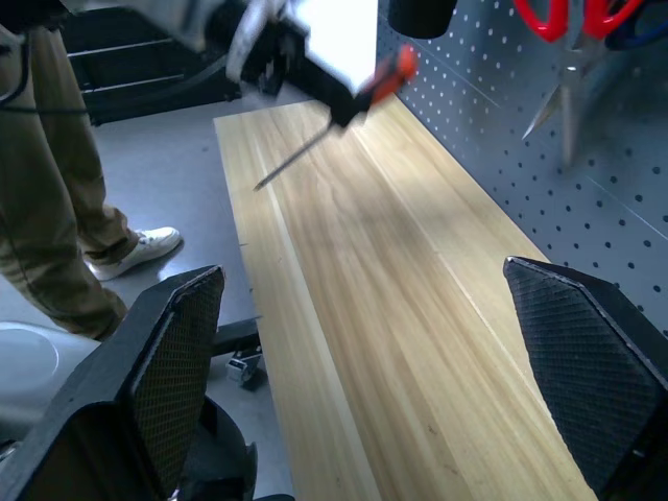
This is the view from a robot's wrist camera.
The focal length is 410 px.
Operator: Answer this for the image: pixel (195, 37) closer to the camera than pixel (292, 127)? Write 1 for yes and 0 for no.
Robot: 1
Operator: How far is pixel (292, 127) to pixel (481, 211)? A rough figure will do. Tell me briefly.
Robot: roughly 30 cm
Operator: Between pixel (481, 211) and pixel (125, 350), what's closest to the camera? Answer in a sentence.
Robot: Pixel (125, 350) is closer.
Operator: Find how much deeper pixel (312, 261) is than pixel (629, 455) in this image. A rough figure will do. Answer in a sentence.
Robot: That's about 35 cm.
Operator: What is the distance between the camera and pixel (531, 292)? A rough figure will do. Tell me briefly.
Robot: About 9 cm.
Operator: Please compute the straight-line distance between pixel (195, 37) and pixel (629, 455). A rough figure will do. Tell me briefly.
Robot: Looks like 33 cm.
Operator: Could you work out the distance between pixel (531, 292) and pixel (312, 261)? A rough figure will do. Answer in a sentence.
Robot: That's roughly 33 cm.
